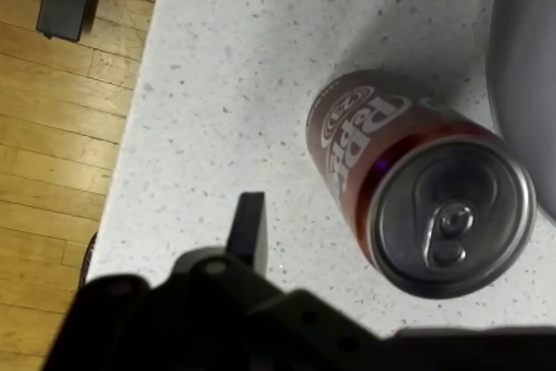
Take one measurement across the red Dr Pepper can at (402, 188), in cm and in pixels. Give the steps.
Physical span ≈ 4.9 cm
Edge pixels: (352, 229), (480, 126)
Span in pixels = √((480 - 352)² + (229 - 126)²) = 164 px
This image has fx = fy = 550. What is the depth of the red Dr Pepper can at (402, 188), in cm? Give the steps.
Depth = focal length · physical span / span in pixels = 550 · 4.9 / 164 = 16.4 cm
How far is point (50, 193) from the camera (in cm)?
112.1
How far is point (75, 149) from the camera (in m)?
1.103
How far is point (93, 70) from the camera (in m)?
1.061
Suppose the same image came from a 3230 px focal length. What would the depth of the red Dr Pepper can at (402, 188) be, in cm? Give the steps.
Depth = focal length · physical span / span in pixels = 3230 · 4.9 / 164 = 96.5 cm
